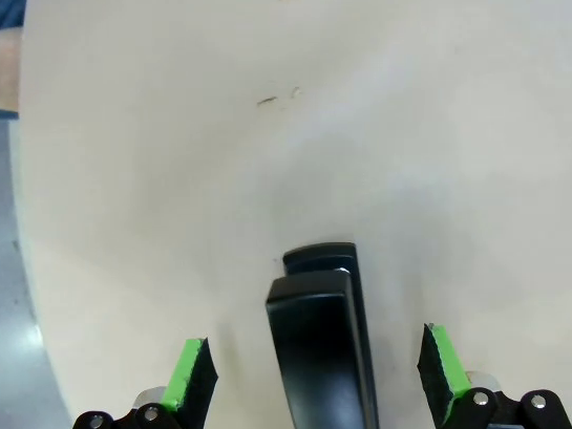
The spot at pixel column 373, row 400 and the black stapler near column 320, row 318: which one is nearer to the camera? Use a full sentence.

Checking the spot at pixel column 373, row 400 against the black stapler near column 320, row 318, the one with less depth is the black stapler near column 320, row 318.

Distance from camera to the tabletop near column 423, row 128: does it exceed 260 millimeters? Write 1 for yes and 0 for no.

0

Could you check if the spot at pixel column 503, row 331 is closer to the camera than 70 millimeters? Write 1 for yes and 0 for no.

0

